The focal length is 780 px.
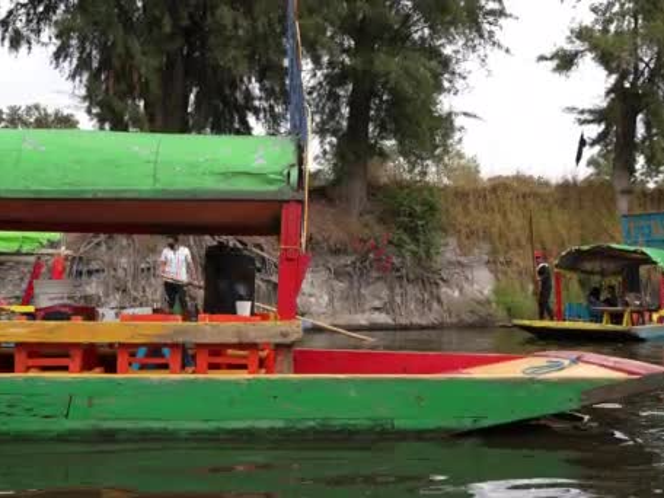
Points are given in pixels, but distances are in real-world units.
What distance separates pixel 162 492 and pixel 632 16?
2492cm

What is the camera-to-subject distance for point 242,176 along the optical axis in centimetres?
549

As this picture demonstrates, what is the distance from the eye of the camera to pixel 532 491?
4.35 m

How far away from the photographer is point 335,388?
17.8 feet

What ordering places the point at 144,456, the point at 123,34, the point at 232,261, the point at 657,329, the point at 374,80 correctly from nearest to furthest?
the point at 144,456 < the point at 232,261 < the point at 657,329 < the point at 123,34 < the point at 374,80

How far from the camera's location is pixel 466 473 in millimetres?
4742

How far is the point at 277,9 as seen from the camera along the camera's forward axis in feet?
63.3

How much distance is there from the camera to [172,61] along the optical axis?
2036cm

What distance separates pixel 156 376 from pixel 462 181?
21778mm

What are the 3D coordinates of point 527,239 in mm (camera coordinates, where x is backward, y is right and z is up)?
(-24626, 6240, 302)

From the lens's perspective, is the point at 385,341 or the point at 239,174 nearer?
the point at 239,174

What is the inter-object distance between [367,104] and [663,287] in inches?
398

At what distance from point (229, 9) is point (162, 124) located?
3.59 m

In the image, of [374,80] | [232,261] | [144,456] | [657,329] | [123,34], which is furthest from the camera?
[374,80]

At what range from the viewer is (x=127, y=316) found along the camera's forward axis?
5944 mm

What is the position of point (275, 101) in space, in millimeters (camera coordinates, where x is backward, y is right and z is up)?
(-21818, -1570, 4144)

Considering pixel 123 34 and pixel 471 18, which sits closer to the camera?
pixel 123 34

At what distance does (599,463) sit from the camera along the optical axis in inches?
199

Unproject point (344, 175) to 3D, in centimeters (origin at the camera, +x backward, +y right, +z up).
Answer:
(-2368, 38, 224)

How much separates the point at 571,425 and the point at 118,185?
3984 millimetres

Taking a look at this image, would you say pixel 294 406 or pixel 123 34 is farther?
pixel 123 34

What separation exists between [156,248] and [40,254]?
25.7 feet

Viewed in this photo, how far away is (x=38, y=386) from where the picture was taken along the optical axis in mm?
5379
